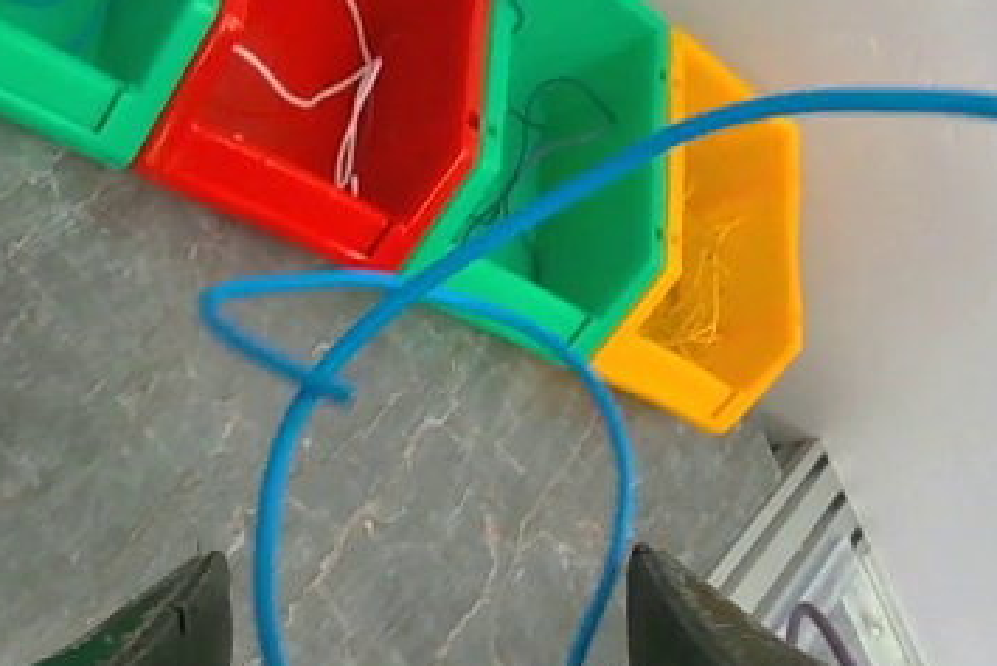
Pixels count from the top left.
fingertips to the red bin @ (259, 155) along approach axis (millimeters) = 268
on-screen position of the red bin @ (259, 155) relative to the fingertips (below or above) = above
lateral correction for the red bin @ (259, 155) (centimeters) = 6.4 left
